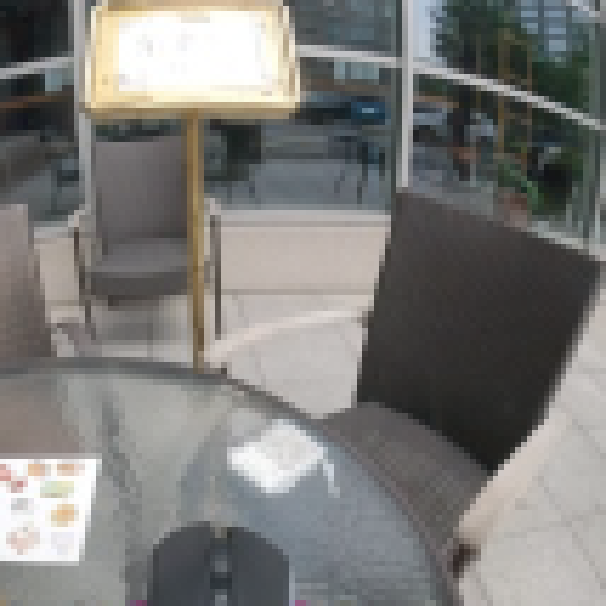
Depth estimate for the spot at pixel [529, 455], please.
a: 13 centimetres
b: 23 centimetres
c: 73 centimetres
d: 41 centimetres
c
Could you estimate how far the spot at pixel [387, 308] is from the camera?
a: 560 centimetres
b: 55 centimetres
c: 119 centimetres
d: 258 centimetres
c
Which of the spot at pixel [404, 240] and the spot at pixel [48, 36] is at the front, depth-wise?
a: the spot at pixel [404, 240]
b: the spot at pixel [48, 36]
a
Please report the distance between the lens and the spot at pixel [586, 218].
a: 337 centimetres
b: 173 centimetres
a
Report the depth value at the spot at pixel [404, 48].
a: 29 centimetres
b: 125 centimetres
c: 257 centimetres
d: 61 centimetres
c
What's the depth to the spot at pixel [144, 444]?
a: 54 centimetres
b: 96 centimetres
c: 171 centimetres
a
